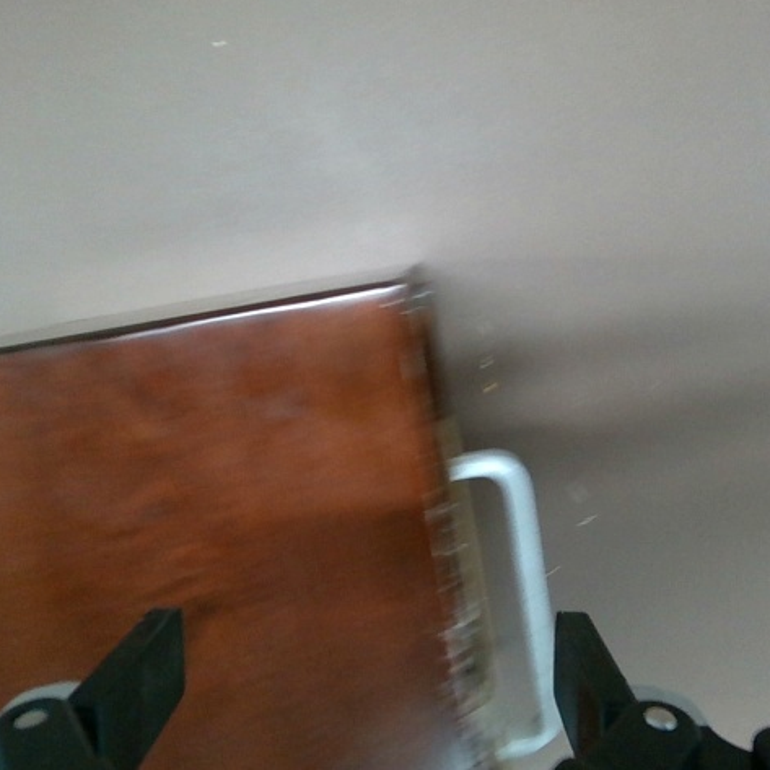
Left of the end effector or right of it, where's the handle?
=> Right.
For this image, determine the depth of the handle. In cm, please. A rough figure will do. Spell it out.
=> Thirty centimetres.
